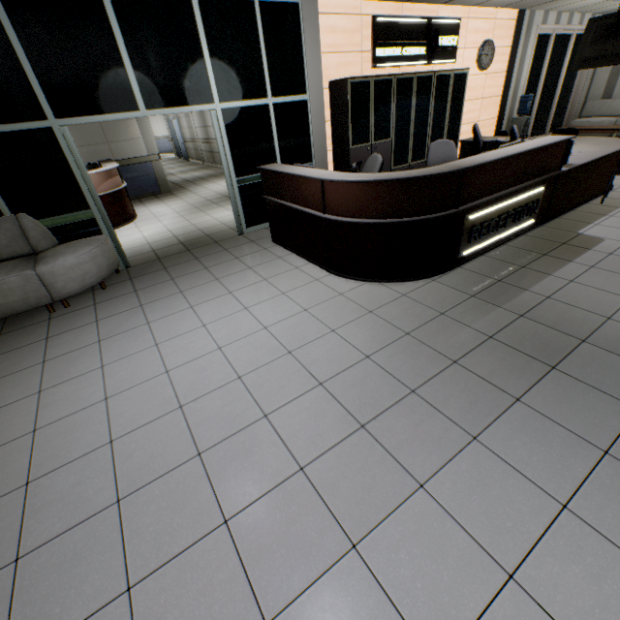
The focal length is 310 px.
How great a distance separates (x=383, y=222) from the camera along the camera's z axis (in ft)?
10.8

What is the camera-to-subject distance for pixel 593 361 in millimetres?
2408

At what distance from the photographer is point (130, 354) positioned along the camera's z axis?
309 centimetres

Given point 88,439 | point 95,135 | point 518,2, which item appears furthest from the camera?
point 95,135

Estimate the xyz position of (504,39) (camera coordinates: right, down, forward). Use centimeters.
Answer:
(468, -652, 746)

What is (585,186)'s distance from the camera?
512 centimetres

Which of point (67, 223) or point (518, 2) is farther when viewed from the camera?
point (518, 2)

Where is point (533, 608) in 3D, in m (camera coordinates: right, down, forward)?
(0.95, 1.27, 1.32)

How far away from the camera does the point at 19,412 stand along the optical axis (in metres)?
2.57

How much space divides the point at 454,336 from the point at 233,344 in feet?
6.82

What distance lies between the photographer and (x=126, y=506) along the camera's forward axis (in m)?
1.84

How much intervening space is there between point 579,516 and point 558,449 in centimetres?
38

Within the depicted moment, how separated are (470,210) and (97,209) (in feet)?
16.4

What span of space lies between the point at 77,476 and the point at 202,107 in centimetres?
491

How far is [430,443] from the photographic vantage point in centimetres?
198

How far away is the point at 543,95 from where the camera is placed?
377 inches

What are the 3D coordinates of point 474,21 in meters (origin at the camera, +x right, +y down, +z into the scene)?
(3.58, -6.29, 6.77)

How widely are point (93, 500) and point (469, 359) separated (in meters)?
2.82

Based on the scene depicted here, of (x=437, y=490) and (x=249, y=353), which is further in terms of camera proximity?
(x=249, y=353)

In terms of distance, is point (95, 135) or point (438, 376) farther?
point (95, 135)

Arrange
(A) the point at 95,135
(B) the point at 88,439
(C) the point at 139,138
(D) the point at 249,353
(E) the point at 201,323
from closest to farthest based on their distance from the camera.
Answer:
(B) the point at 88,439 < (D) the point at 249,353 < (E) the point at 201,323 < (A) the point at 95,135 < (C) the point at 139,138

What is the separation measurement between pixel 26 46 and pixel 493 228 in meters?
5.92

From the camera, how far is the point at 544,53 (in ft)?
28.9
